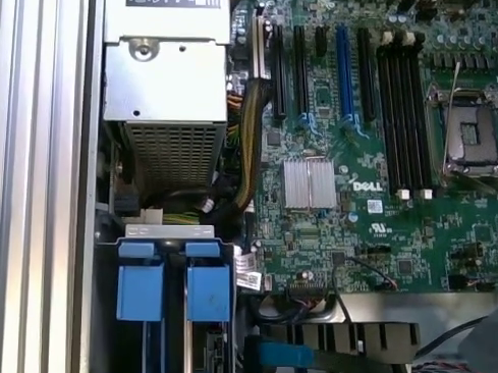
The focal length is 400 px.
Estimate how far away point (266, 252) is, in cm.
33.6
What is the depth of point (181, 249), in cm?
20.7
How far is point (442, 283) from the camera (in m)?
0.339
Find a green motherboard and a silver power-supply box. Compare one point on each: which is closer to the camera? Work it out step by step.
Green motherboard: pixel (443, 237), depth ≈ 34.6 cm
Silver power-supply box: pixel (167, 27), depth ≈ 20.8 cm
Comparison: 20.8 < 34.6
Closer: silver power-supply box
